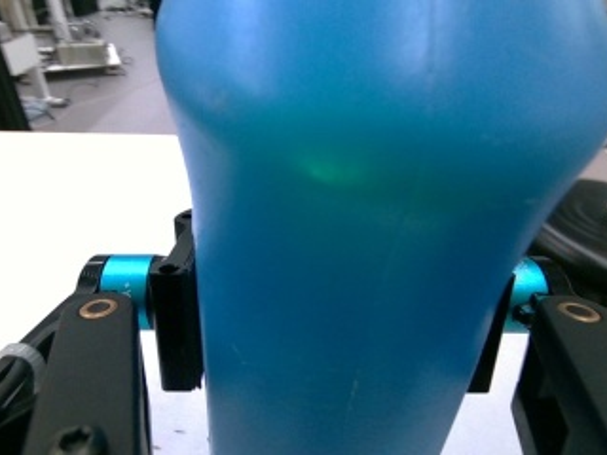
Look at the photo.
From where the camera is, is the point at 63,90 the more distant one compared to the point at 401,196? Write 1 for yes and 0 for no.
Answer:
1
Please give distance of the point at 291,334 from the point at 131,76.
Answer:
Approx. 320.9 cm.
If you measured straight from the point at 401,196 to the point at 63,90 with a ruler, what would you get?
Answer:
Approx. 306.7 cm.
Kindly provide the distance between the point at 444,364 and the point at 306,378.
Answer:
Approx. 2.3 cm.
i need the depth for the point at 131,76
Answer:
Approx. 282.5 cm.
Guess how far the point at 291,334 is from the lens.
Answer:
Approx. 6.3 cm.
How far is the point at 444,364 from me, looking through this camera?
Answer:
Approx. 7.0 cm.
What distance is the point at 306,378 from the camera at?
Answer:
Approx. 6.8 cm.
